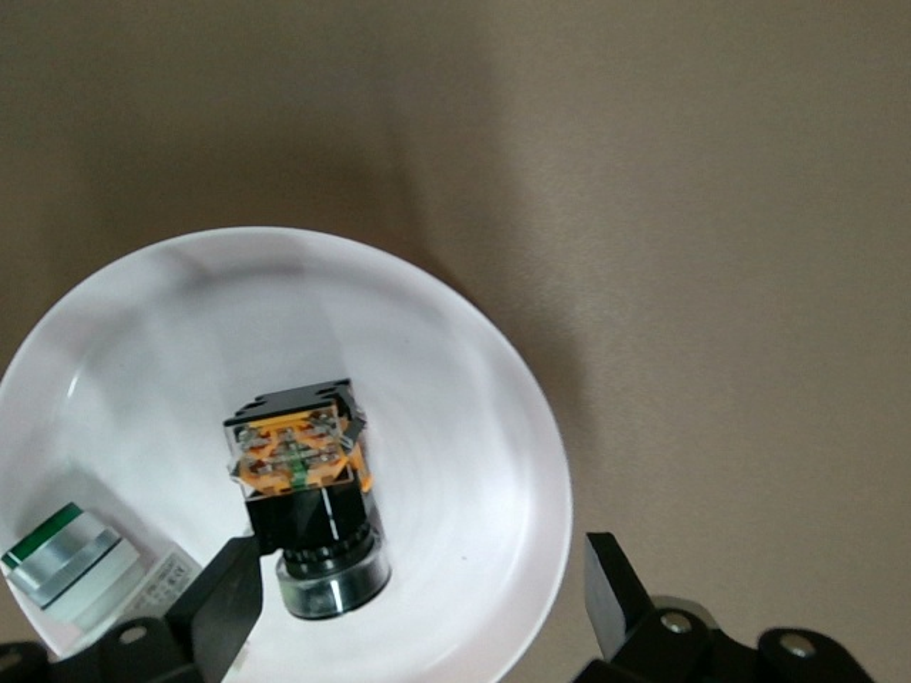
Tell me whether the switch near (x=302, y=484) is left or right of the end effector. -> left
